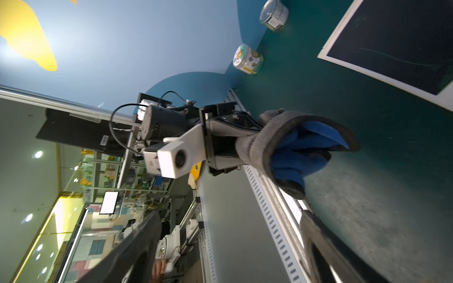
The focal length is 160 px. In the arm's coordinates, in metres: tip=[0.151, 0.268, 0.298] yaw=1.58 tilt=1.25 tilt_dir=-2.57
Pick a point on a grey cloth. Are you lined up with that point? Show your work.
Grey cloth: at (255, 146)
Going straight down, the gripper lands at: (395, 222)
Offset right in the picture ≈ -0.017 m
Offset up in the picture ≈ 0.061 m
Picture right, in the arm's axes = (cos(yaw), sin(yaw)) = (cos(1.58), sin(1.58)) = (-0.009, 1.000)
Picture up, in the arm's axes = (-sin(yaw), cos(yaw)) = (-1.000, -0.009)
Move = offset right * picture right + offset up * picture up = -0.017 * (-0.009, 1.000) + 0.061 * (-1.000, -0.009) = (-0.061, -0.018) m
Goal = tip + move = (0.151, 0.268) + (-0.061, -0.018) = (0.090, 0.250) m
Length of the move = sqrt((-0.061)^2 + (-0.018)^2) = 0.064 m
Lined up (within 0.02 m)? 0.064 >= 0.02, so no
